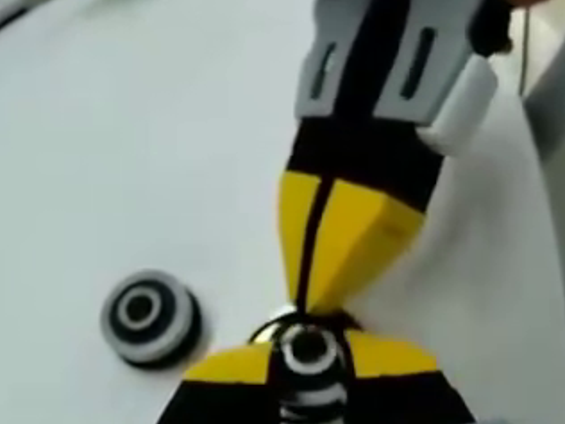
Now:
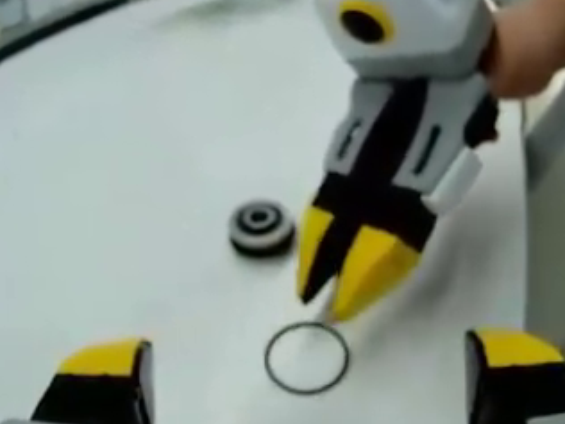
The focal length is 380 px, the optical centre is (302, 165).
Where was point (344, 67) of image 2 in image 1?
[275, 32]
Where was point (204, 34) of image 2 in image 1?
[117, 19]
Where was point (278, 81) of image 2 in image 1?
[191, 63]
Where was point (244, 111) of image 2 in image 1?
[144, 114]
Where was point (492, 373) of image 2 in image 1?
on the gripper
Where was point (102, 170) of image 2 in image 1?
out of view
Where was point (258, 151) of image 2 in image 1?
[157, 173]
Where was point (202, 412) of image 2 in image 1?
out of view
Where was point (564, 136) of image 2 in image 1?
out of view
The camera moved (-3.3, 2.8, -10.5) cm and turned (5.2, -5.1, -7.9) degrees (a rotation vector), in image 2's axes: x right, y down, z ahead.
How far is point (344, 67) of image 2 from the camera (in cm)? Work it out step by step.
Match in image 1: (275, 32)
Lens distortion: too large to triangulate
Depth: about 49.5 cm
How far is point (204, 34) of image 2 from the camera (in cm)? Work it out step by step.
Match in image 1: (117, 19)
Lens distortion: too large to triangulate
Depth: about 69.1 cm
